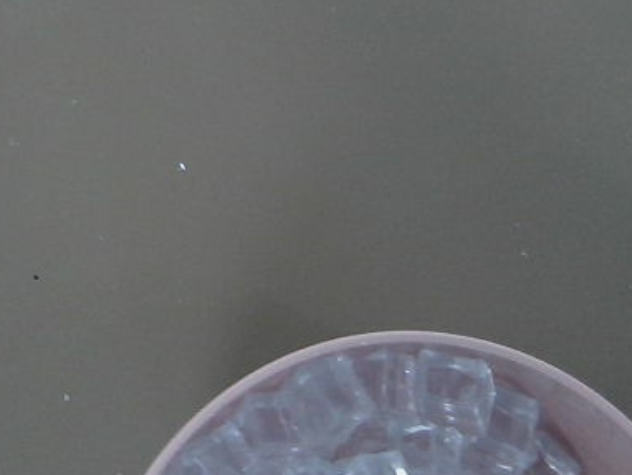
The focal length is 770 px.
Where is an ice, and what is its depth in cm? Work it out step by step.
Pixel: (455, 384)
Endpoints: (415, 386), (491, 401)
Apparent span = sqrt((491 - 415)^2 + (401 - 386)^2) = 77 px
True span: about 2.8 cm
Depth = focal length * true span / apparent span = 770 * 2.8 / 77 = 28.0 cm
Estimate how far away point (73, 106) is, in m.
0.356
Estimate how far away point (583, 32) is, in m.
0.362
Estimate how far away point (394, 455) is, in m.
0.277
